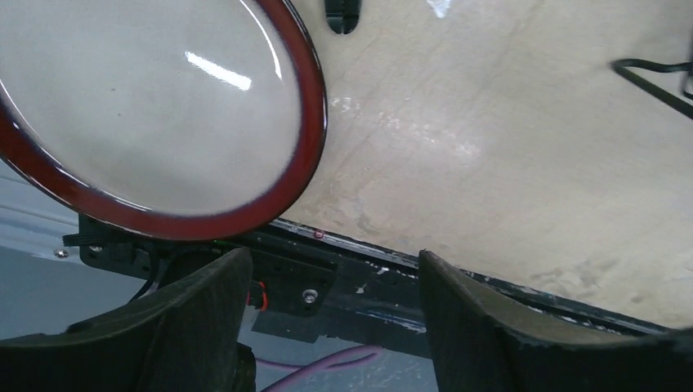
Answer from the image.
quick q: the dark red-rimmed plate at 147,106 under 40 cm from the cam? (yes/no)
yes
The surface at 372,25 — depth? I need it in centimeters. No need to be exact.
approximately 20 cm
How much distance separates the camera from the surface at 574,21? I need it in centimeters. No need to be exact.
approximately 20 cm
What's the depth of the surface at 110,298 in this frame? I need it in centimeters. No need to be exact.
approximately 32 cm
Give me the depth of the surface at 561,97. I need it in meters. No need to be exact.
approximately 0.22 m
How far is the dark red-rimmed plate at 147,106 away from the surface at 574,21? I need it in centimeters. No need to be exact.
approximately 25 cm
